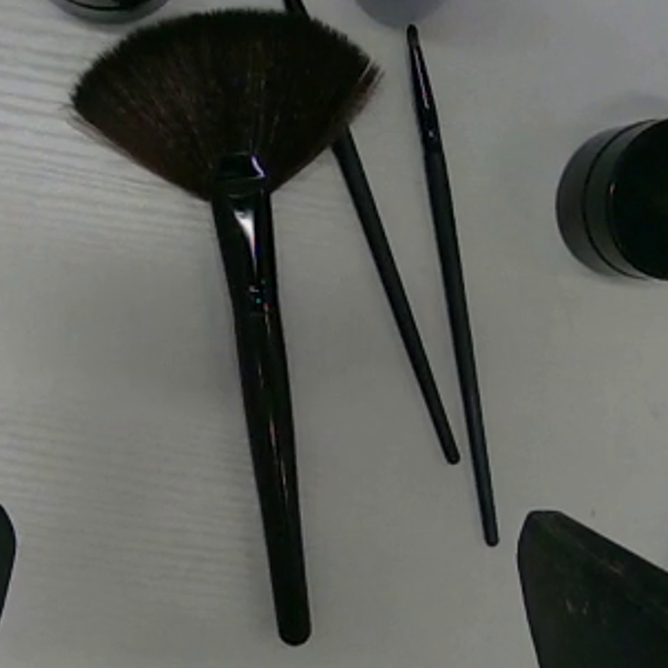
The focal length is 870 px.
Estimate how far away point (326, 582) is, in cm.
27.8
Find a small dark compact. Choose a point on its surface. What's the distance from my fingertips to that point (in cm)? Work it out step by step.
Where the fingertips would meet: at (264, 526), depth ≈ 14.9 cm
Small dark compact: at (655, 193), depth ≈ 23.4 cm
Ahead = object depth - fingertip depth = 23.4 - 14.9 = 8.5 cm
Right of the fingertips ≈ 10.3 cm
Down from the fingertips ≈ -8.1 cm
Distance = sqrt(ahead^2 + right^2 + down^2) = sqrt(8.5^2 + 10.3^2 + (-8.1)^2) = 15.6 cm
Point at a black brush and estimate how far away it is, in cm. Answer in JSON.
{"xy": [220, 102], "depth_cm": 23.5}
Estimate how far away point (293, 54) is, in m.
0.236
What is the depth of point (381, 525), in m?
0.277
